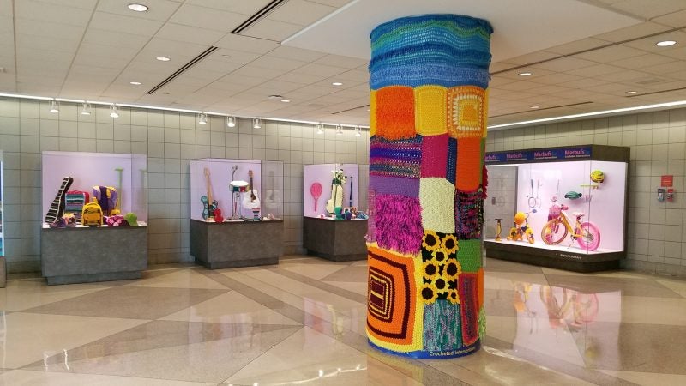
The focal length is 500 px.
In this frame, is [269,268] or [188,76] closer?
[188,76]

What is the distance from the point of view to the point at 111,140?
950 centimetres

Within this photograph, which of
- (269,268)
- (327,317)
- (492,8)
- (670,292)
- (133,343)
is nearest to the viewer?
(492,8)

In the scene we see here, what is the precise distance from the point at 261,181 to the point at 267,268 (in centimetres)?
169

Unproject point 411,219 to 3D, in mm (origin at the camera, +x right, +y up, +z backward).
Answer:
(603, -231, -4461)

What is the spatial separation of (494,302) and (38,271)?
771 cm

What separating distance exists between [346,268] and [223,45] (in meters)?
5.44

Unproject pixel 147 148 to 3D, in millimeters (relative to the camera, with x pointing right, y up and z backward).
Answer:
(-3825, 862, -9852)

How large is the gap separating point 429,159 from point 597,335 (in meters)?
2.90

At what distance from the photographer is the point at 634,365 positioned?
4.53m

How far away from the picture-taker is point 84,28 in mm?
4867

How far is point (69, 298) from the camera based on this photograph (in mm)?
6934

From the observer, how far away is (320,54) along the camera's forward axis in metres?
5.72

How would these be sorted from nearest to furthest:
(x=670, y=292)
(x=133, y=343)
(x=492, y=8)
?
1. (x=492, y=8)
2. (x=133, y=343)
3. (x=670, y=292)

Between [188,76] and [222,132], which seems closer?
[188,76]

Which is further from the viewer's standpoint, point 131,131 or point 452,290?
point 131,131

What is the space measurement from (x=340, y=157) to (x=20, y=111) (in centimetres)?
661

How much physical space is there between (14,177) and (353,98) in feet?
19.9

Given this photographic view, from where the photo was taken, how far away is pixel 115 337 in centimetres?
521

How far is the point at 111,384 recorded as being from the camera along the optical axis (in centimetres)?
398

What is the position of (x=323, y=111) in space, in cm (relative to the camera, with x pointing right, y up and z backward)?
(-38, 159, -989)

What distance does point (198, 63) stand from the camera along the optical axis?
6.18m

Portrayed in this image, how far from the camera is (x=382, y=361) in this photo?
4.48m
